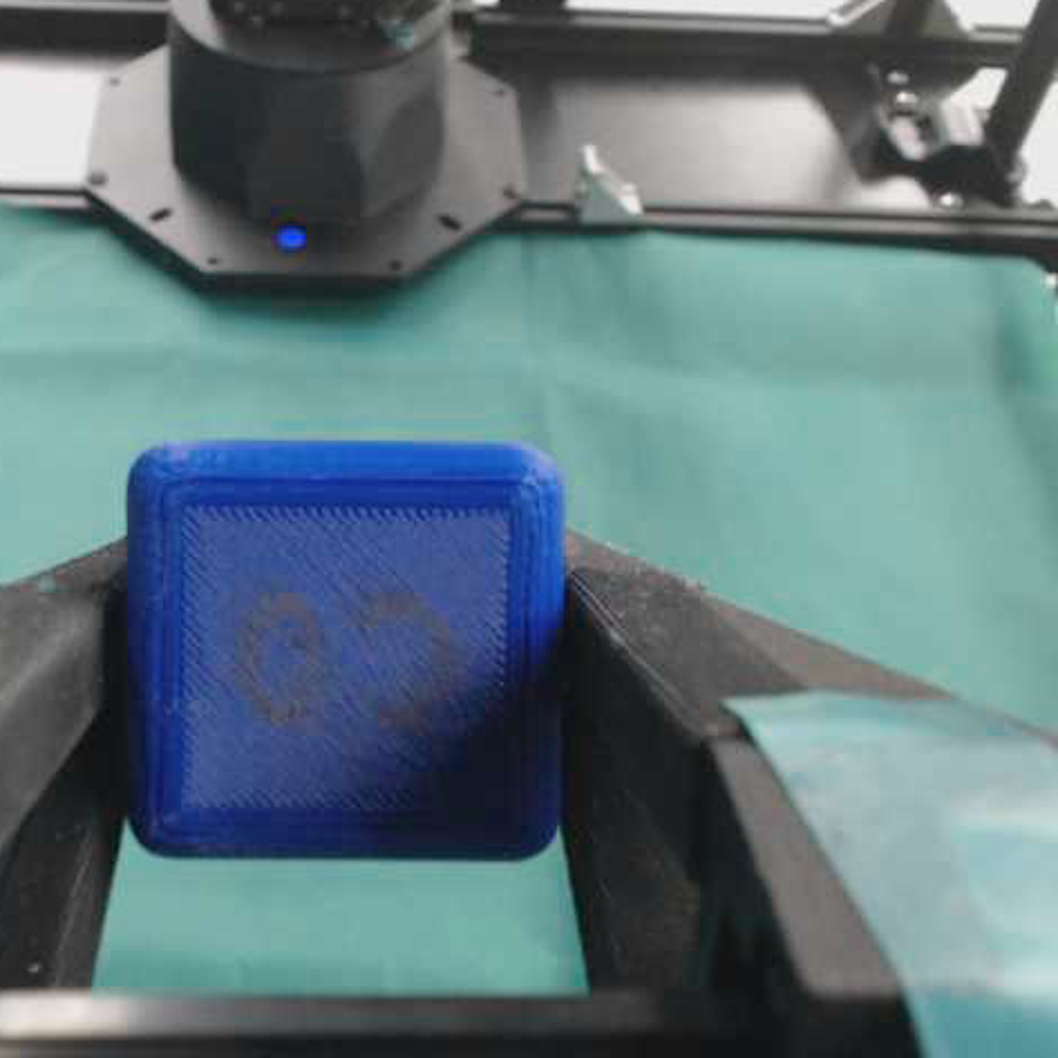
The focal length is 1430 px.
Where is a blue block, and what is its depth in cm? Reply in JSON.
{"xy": [345, 605], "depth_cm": 13.8}
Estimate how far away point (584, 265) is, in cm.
62.8
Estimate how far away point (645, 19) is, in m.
0.75
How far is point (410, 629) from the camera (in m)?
0.14
